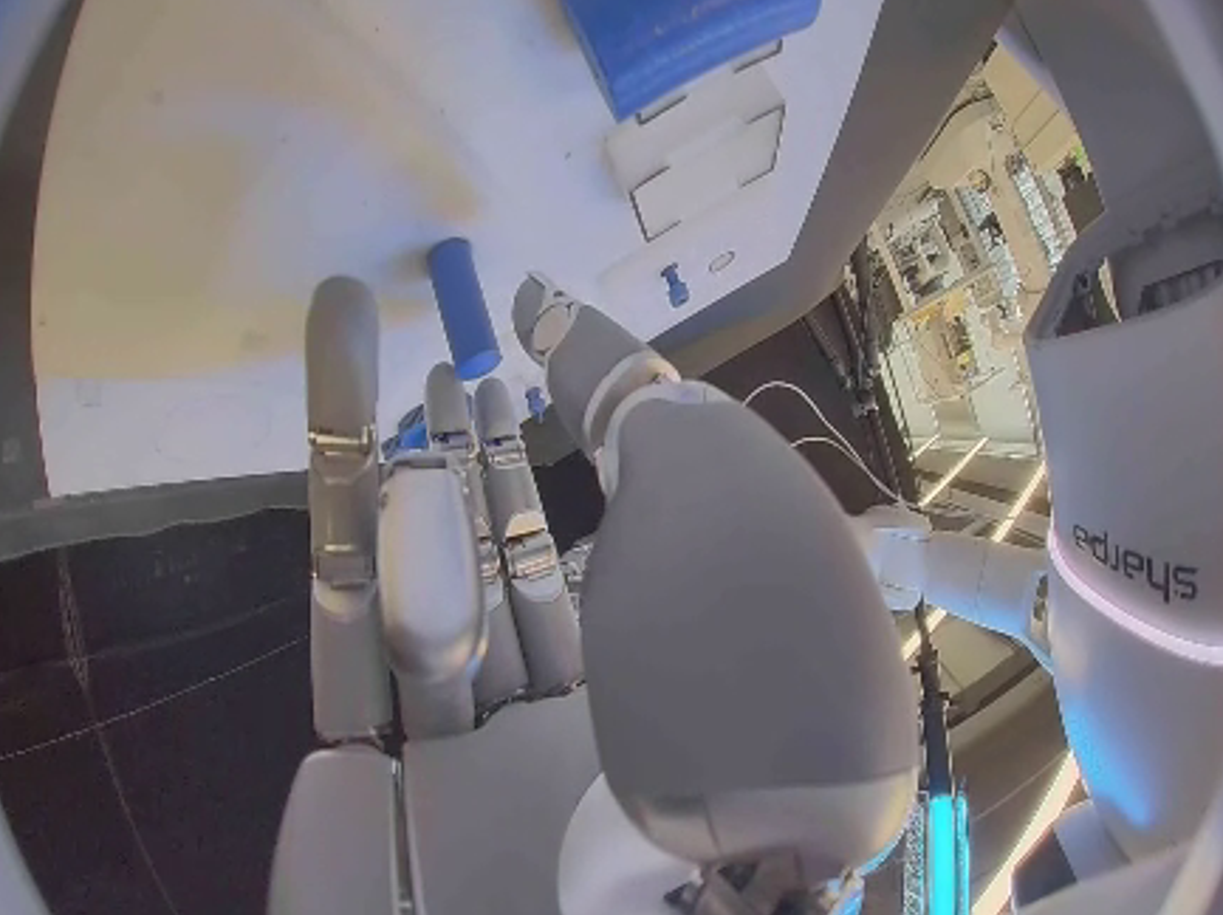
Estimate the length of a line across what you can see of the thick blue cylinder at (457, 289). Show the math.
Real span ≈ 4.5 cm
Opposite edges: (444, 240), (482, 376)
Span in the image = √((482 − 444)² + (376 − 240)²) = 141 px
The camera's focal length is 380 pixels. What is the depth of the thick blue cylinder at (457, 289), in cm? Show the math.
Distance from the camera = focal length × real span / span in the image = 380 × 4.5 / 141 = 12.1 cm
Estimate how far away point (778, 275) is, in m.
0.363
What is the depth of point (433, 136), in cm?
8.8
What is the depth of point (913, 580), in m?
0.399
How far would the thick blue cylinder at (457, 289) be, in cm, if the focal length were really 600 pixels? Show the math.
Distance from the camera = focal length × real span / span in the image = 600 × 4.5 / 141 = 19.1 cm
